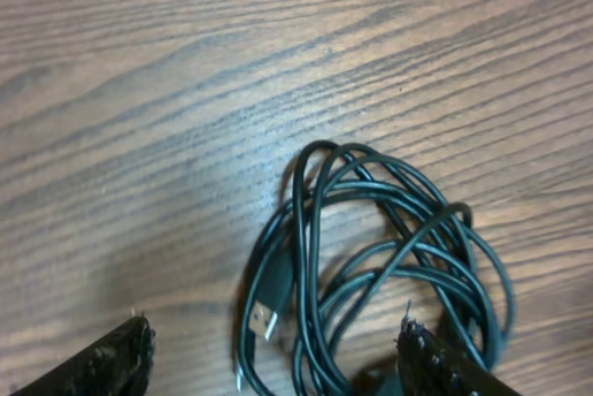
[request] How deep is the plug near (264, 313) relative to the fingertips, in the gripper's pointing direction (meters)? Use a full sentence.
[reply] For the fingertips to be even with the plug near (264, 313), the arm must advance 0.064 m.
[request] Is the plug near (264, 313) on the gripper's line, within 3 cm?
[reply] No
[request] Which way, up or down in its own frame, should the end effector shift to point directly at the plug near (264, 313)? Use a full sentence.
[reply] In the end effector's frame, pointing straight at the plug near (264, 313) requires the gripper to move down.
